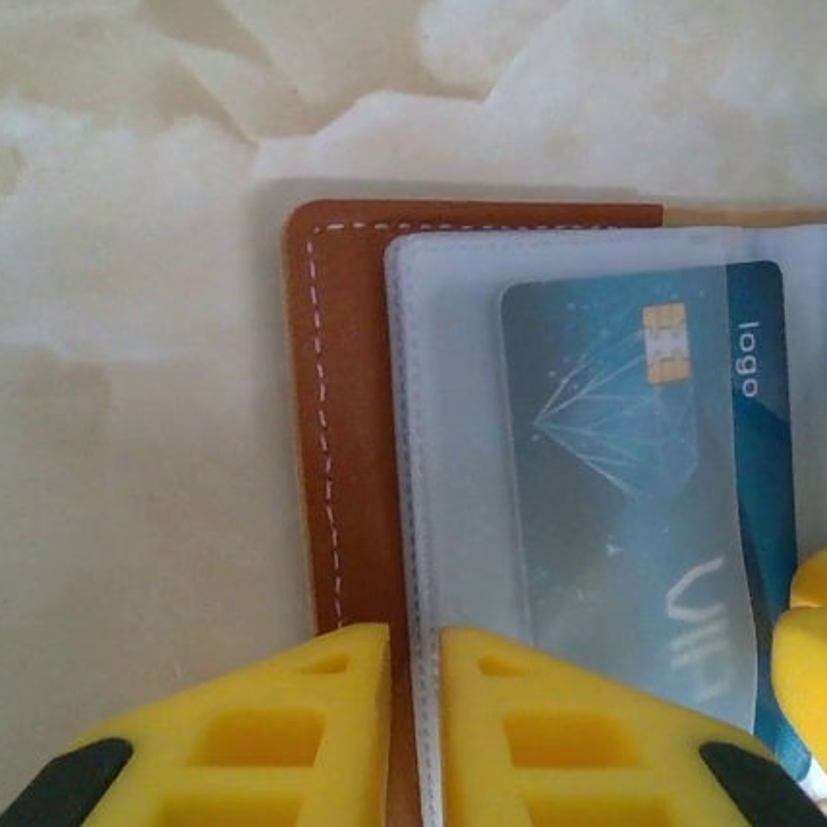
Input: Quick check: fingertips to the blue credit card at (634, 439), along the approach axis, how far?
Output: 22 millimetres.
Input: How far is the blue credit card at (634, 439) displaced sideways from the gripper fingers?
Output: Right: 30 millimetres.
